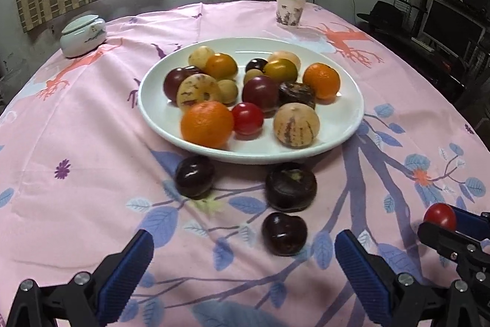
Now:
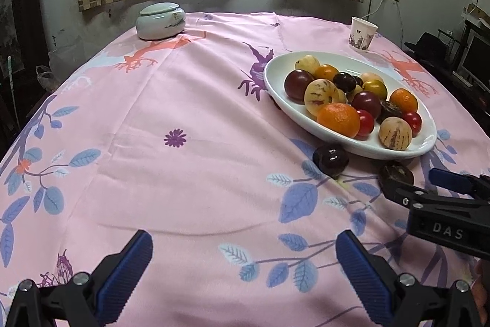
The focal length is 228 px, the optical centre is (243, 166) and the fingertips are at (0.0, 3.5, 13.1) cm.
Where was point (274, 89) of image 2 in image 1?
[143, 98]
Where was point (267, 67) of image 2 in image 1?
[151, 70]
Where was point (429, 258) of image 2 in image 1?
[334, 294]
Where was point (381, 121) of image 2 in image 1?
[276, 111]
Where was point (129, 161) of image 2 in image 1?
[30, 197]
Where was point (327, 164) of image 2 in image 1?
[182, 183]
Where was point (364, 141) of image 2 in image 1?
[252, 140]
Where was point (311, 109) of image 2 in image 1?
[183, 112]
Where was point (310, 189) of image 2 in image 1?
[169, 213]
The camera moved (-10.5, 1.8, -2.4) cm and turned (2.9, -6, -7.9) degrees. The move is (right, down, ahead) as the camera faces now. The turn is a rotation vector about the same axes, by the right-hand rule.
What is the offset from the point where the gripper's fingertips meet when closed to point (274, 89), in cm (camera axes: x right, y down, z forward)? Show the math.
Same point in image 1: (143, 98)
Lens distortion: too large to triangulate
Depth by eye ~ 26.6 cm
Right of the camera ~ 3.8 cm
Down from the camera ~ -9.3 cm
From the fingertips = (right, down, depth) - fingertips = (3.8, -9.3, 26.6) - (0.0, 3.5, 13.1) = (3.8, -12.8, 13.5) cm
Between the fingers? no
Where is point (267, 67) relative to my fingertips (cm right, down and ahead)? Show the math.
Same point in image 1: (151, 70)
Lens distortion: too large to triangulate
Depth by eye ~ 28.8 cm
Right of the camera ~ 3.4 cm
Down from the camera ~ -13.4 cm
From the fingertips = (right, down, depth) - fingertips = (3.4, -13.4, 28.8) - (0.0, 3.5, 13.1) = (3.4, -16.9, 15.7) cm
Between the fingers? no
